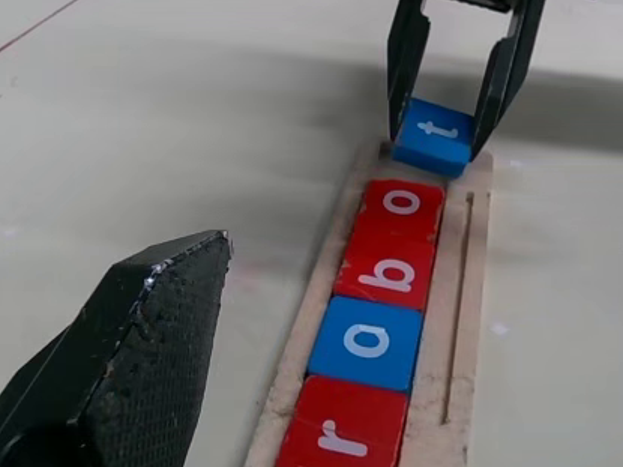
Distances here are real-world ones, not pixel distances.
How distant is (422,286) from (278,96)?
5.74 inches

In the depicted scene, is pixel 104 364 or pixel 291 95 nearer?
pixel 104 364

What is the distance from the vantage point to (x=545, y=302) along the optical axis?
210mm

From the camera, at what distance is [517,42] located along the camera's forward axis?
0.22 meters

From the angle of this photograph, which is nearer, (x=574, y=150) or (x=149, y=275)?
(x=149, y=275)

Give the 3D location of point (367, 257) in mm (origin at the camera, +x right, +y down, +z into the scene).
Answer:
(21, 9, 216)

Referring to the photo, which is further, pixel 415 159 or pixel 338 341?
pixel 415 159

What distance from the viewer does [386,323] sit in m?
0.20

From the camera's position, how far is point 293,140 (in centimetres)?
28.2

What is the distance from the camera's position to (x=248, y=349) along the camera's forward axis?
0.664ft

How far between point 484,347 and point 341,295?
5.2 centimetres

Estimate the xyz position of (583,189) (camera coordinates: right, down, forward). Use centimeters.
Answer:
(12.2, -1.9, 25.4)

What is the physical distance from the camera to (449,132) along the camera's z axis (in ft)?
0.77

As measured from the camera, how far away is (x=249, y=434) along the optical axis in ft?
0.59

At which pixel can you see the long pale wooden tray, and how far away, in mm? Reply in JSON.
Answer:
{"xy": [461, 341], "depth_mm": 195}

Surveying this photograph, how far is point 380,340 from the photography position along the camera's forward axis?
0.19 meters

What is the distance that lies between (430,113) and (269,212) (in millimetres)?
78

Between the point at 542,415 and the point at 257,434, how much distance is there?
87mm
